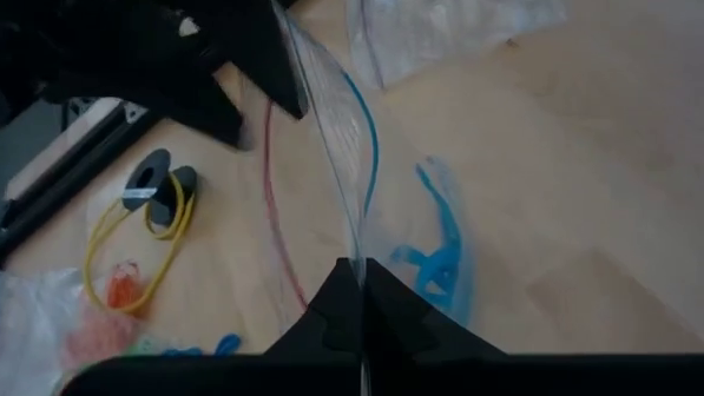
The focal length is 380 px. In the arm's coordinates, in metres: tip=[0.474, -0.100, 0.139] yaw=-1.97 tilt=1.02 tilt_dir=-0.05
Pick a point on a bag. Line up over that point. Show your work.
Bag: pixel (412, 28)
Going straight down, the gripper lands at: (466, 359)
Offset right in the picture: about 0.010 m, after correcting for the viewing angle (in raw pixels, the point is left of the landing spot)
Offset up in the picture: about 0.270 m
Picture right, in the arm's axes = (cos(yaw), sin(yaw)) = (cos(-1.97), sin(-1.97)) = (-0.389, -0.921)
Picture up, in the arm's axes = (-sin(yaw), cos(yaw)) = (0.921, -0.389)
Move = offset right * picture right + offset up * picture up = 0.010 * (-0.389, -0.921) + 0.270 * (0.921, -0.389) = (0.245, -0.114) m
New position = tip + move = (0.474, -0.100) + (0.245, -0.114) = (0.719, -0.214) m
Length of the move = sqrt(0.245^2 + (-0.114)^2) = 0.270 m
Lined up before the move (within 0.02 m)? 0.270 >= 0.02, so no
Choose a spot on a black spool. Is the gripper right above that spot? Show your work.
Black spool: pixel (150, 187)
Going straight down, the gripper lands at: (466, 359)
Offset right in the picture: about -0.242 m
Offset up in the picture: about 0.164 m
Picture right, in the arm's axes = (cos(yaw), sin(yaw)) = (cos(-1.97), sin(-1.97)) = (-0.389, -0.921)
Picture up, in the arm's axes = (-sin(yaw), cos(yaw)) = (0.921, -0.389)
Move = offset right * picture right + offset up * picture up = -0.242 * (-0.389, -0.921) + 0.164 * (0.921, -0.389) = (0.245, 0.159) m
New position = tip + move = (0.474, -0.100) + (0.245, 0.159) = (0.719, 0.059) m
Length of the move = sqrt(0.245^2 + 0.159^2) = 0.292 m
Lined up (within 0.02 m)? 0.292 >= 0.02, so no
